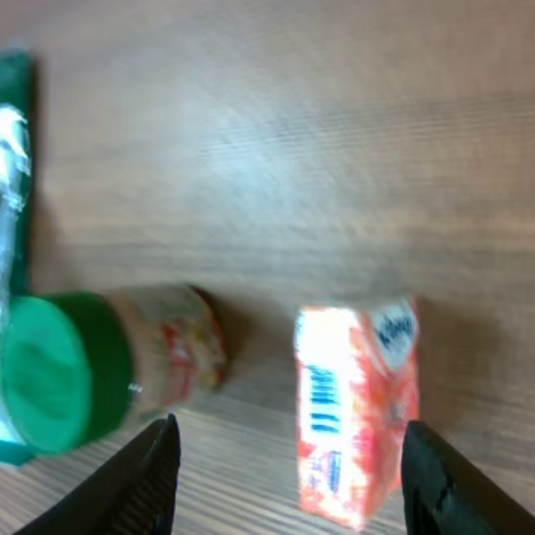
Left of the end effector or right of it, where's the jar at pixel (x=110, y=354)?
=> That's left.
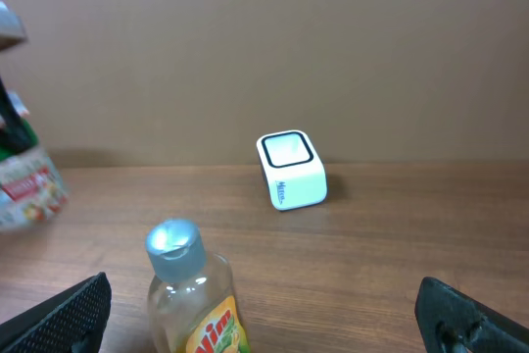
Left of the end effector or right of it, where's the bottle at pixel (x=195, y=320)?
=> That's left.
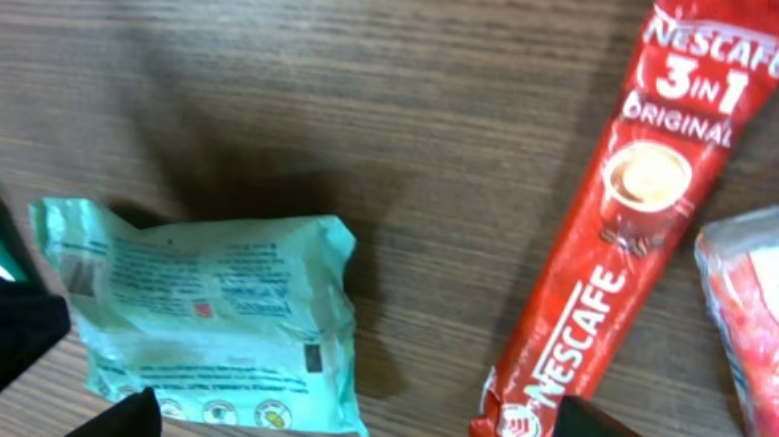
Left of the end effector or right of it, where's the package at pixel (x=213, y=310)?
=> That's left.
